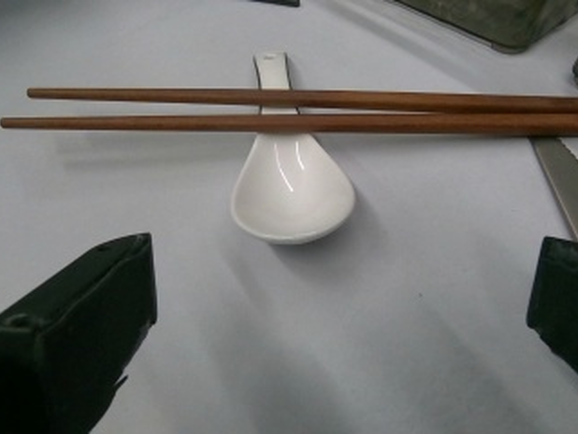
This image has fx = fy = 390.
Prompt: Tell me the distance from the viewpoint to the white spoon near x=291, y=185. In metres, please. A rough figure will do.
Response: 0.14

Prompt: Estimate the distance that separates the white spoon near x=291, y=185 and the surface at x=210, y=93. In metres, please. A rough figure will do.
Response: 0.06

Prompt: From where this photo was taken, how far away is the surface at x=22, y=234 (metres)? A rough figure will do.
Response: 0.16

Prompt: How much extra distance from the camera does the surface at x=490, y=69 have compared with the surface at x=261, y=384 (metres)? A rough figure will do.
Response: 0.07

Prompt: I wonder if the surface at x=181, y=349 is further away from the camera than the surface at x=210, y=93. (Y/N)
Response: N

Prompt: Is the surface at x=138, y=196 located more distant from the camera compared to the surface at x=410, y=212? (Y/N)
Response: Y

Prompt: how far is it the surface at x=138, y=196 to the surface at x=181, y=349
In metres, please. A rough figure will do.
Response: 0.07

